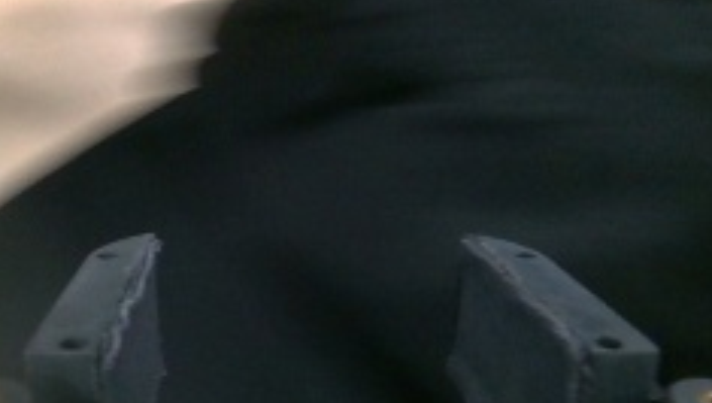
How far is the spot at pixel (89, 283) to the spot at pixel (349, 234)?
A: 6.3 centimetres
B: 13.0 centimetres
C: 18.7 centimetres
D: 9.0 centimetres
B
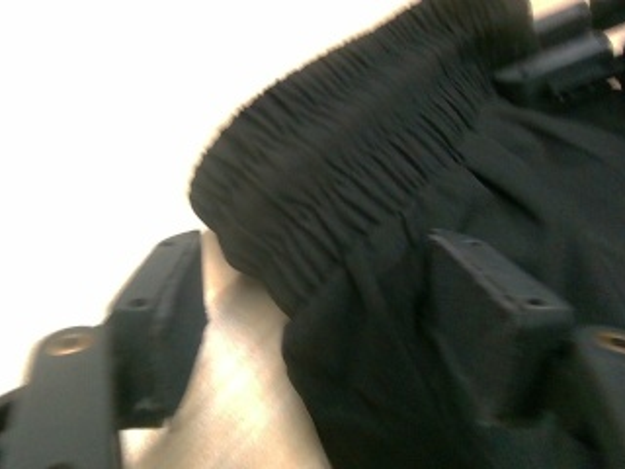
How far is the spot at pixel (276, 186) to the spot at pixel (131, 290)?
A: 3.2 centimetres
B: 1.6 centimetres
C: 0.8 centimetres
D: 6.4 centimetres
D
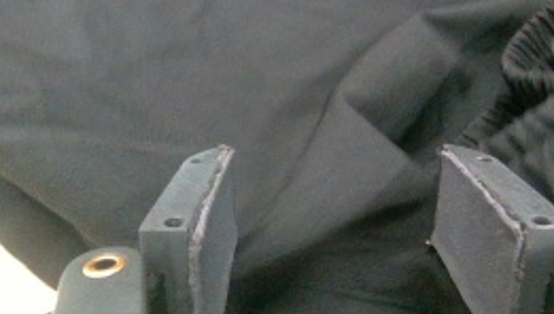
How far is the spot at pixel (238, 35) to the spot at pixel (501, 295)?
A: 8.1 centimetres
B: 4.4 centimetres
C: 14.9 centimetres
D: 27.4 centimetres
C
